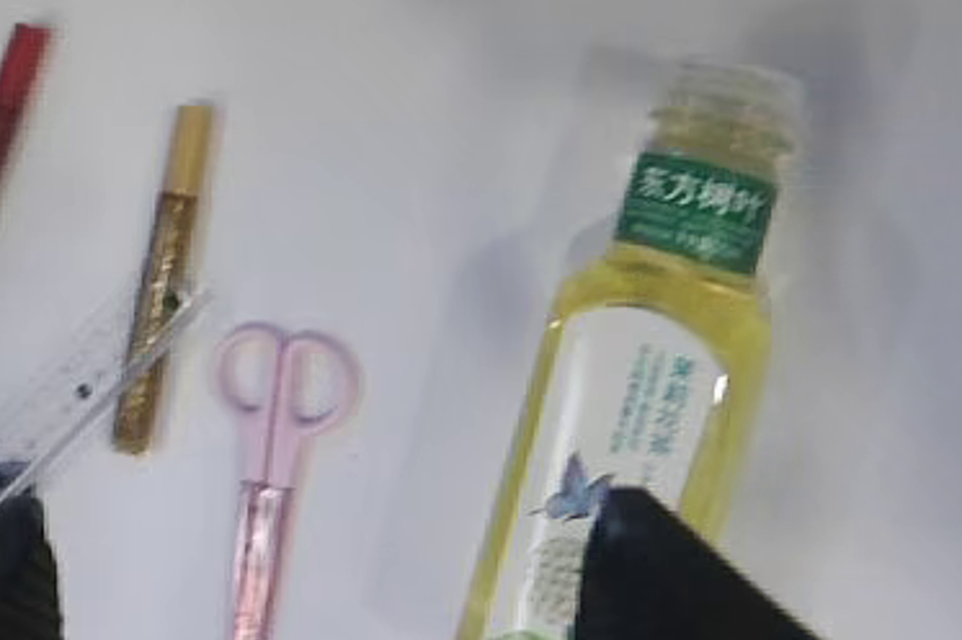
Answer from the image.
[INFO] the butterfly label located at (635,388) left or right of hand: right
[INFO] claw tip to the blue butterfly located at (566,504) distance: 24.2 cm
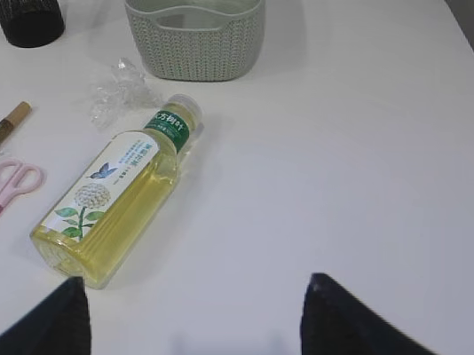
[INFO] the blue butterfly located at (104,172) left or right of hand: left
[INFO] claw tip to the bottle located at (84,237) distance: 21.8 cm
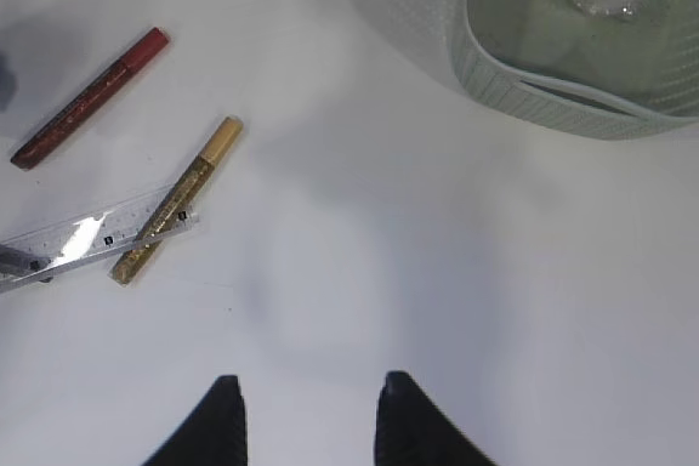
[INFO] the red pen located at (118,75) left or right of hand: left
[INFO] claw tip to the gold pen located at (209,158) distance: 29.1 cm
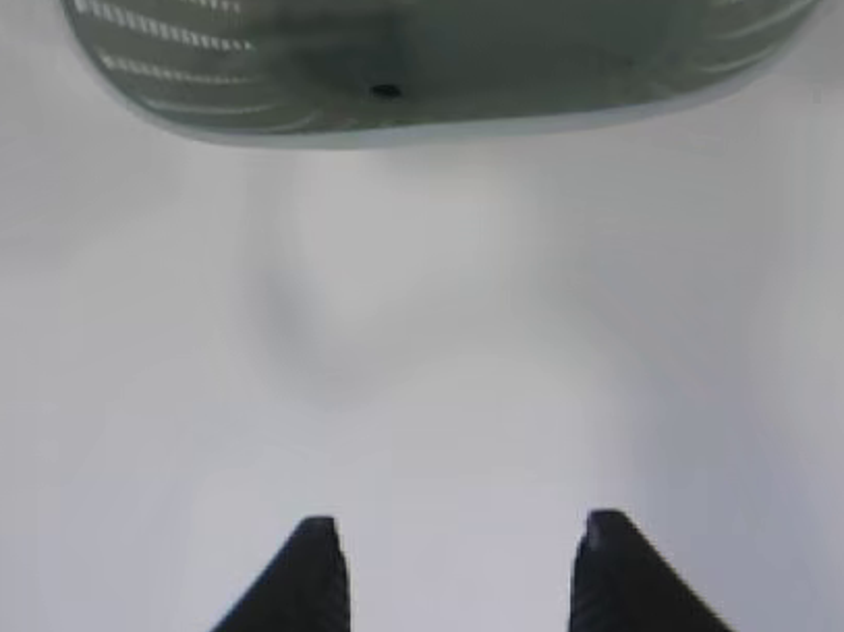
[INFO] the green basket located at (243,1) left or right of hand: left
